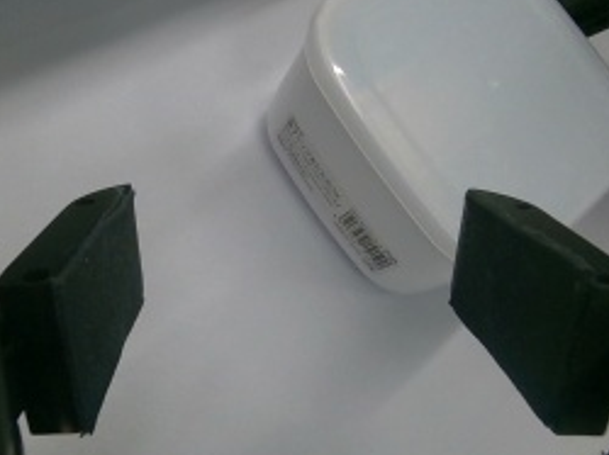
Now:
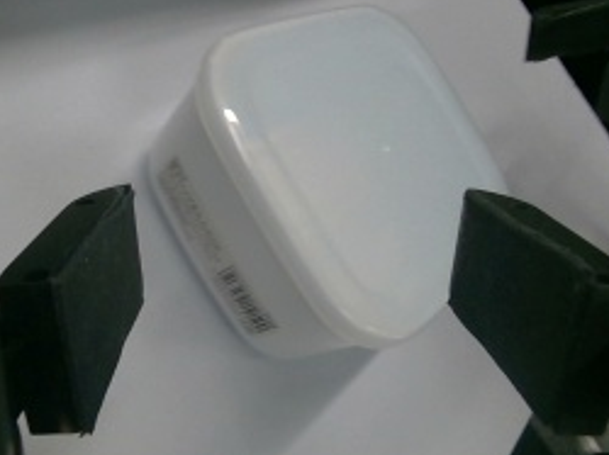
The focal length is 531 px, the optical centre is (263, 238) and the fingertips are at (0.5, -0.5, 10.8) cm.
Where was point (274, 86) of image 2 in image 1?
[378, 36]
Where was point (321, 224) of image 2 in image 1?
[433, 162]
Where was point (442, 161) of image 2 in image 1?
[557, 90]
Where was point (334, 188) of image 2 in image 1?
[444, 127]
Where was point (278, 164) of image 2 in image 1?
[388, 110]
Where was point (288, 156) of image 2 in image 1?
[396, 102]
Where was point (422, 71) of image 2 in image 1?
out of view
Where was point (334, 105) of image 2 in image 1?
[439, 47]
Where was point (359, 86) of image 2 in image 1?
[464, 24]
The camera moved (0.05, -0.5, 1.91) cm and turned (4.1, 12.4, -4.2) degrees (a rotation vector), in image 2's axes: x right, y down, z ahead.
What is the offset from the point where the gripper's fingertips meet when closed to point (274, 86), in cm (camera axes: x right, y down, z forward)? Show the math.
In image 1: (378, 36)
Lens distortion: small
Corrected for the turn = (378, 36) rotated by (-4.1, -12.4, 4.2) degrees = (272, 87)
Parallax in x = 272 − 274 = -2 px, too small to triangulate
Estimated depth ≈ 16.6 cm
Right of the camera = (x − centre x) × depth / focal length = (274 − 263) × 16.6 / 531 = 0.3 cm
Down from the camera = (y − centre y) × depth / focal length = (86 − 238) × 16.6 / 531 = -4.8 cm
From the fingertips = (right, down, depth) − fingertips = (0.3, -4.8, 16.6) − (0.5, -0.5, 10.8) = (-0.2, -4.3, 5.8) cm
Would the fingertips close on that exact spot? no
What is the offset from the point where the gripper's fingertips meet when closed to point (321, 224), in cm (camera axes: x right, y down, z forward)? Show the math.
In image 1: (433, 162)
Lens distortion: small
Corrected for the turn = (433, 162) rotated by (-4.1, -12.4, 4.2) degrees = (316, 211)
Parallax in y = 211 − 224 = -13 px
Pixels from centre = 211 − 238 = -27 px
Depth = (focal length × move down − pixels from centre × move ahead) / parallax = (531 × (-0.5) − (-27) × 1.91) / (-13) = (-265.5 − (-51.57)) / (-13) = -213.93 / (-13) = 16.5 cm
Right of the camera = (x − centre x) × depth / focal length = (321 − 263) × 16.5 / 531 = 1.8 cm
Down from the camera = (y − centre y) × depth / focal length = (224 − 238) × 16.5 / 531 = -0.4 cm
From the fingertips = (right, down, depth) − fingertips = (1.8, -0.4, 16.5) − (0.5, -0.5, 10.8) = (1.3, 0.1, 5.7) cm
Would the fingertips close on that exact spot? no
